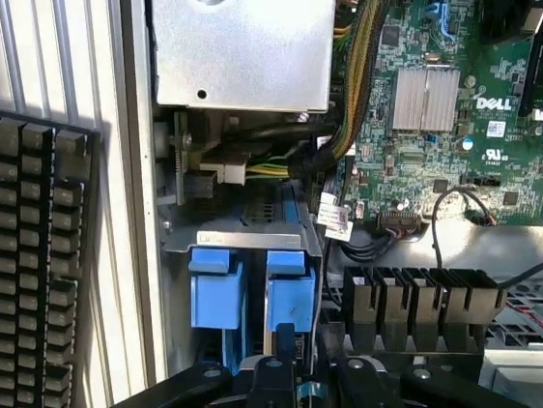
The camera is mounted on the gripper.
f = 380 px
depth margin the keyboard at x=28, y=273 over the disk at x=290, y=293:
138 mm
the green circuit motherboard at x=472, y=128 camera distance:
285 mm
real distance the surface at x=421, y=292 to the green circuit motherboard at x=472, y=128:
136 mm
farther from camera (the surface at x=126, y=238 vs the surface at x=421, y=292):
the surface at x=126, y=238
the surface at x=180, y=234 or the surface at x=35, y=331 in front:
the surface at x=180, y=234
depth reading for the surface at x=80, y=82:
303 mm
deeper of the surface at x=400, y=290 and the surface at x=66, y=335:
the surface at x=66, y=335
